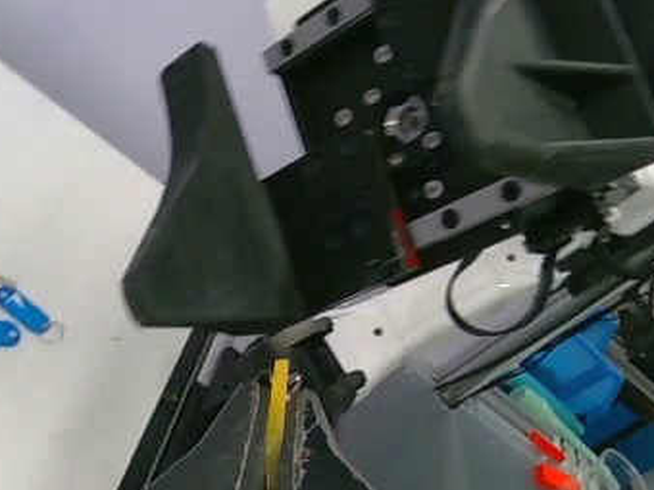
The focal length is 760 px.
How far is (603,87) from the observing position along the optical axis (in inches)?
7.60

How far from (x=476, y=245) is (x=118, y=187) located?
1.861ft

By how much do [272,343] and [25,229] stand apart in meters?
0.242

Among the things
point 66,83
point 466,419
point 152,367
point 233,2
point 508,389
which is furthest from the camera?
point 508,389

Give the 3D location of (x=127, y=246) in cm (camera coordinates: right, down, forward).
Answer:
(-18.4, 0.2, 69.6)

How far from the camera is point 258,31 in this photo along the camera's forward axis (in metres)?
0.734

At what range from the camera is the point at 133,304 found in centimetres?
18.3

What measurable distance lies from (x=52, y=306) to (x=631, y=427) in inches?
64.83

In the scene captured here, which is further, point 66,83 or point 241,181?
point 66,83

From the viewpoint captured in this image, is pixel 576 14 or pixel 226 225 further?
pixel 226 225

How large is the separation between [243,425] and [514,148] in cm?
7.5

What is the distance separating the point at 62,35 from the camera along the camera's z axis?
2.515 feet

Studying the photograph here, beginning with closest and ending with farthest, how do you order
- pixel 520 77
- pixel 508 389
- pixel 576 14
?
pixel 520 77 < pixel 576 14 < pixel 508 389

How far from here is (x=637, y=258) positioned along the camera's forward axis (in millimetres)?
579

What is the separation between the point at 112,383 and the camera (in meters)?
0.588

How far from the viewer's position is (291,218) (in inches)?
9.81

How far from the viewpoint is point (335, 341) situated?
0.534 meters

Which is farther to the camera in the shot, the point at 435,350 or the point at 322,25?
the point at 435,350

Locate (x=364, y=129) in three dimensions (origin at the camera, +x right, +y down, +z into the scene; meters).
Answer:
(0.011, -0.035, 0.238)

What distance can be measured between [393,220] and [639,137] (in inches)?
2.85

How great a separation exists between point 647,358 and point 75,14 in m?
1.152

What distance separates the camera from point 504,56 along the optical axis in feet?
0.548

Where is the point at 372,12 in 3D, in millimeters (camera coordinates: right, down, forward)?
(14, -72, 243)
